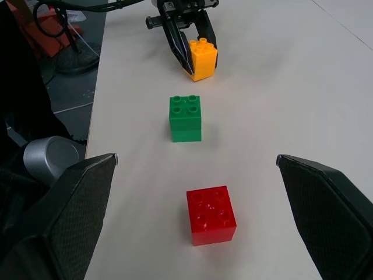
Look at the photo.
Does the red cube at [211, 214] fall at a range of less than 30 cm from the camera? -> Yes
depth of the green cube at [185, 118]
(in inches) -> About 8.4 in
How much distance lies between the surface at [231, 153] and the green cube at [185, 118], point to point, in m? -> About 0.058 m
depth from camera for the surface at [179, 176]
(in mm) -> About 215 mm
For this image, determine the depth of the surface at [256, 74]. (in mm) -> About 302 mm
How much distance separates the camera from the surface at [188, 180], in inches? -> About 8.3 in
